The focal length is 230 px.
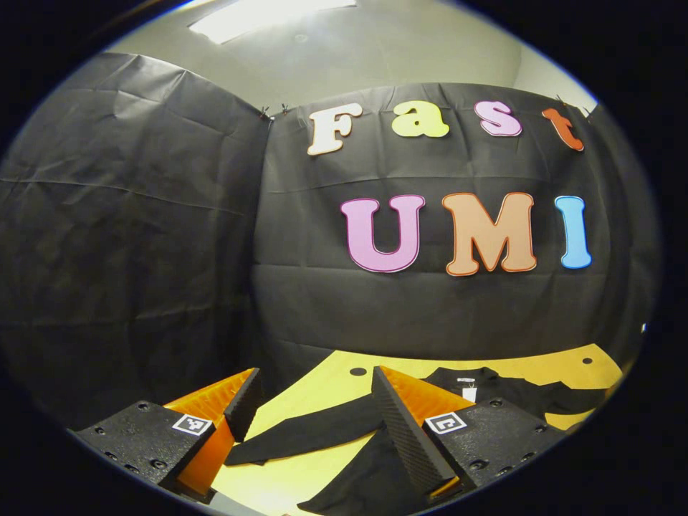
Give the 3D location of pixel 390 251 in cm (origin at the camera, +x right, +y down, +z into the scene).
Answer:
(16.3, -2.4, 78.7)

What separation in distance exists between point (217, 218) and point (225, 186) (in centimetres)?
17.0

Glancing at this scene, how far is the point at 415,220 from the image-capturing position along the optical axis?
29.61 inches

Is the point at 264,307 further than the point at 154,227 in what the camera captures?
Yes

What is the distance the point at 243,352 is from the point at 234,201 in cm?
71.4

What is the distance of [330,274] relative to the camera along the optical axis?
85.0 cm

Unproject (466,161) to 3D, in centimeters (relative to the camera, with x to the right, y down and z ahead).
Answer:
(46.0, -39.6, 68.0)

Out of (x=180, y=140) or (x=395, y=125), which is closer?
(x=180, y=140)

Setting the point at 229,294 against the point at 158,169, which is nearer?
the point at 158,169

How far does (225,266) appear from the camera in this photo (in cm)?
76.7

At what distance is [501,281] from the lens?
614mm

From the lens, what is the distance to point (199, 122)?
2.063ft

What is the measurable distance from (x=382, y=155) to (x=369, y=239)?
1.273 feet

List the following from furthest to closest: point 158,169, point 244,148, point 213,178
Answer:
point 244,148
point 213,178
point 158,169

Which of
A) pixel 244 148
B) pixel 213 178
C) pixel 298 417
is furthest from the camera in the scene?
pixel 244 148

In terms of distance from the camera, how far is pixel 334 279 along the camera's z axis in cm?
84.2

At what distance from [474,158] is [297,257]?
828mm

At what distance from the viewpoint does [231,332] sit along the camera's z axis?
738 mm

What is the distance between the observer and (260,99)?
1.158m

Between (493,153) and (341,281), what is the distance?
2.670 ft

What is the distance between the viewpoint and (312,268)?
880mm

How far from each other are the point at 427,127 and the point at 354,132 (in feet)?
1.075

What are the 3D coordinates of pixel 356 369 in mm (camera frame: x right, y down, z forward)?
(47, 383, 616)
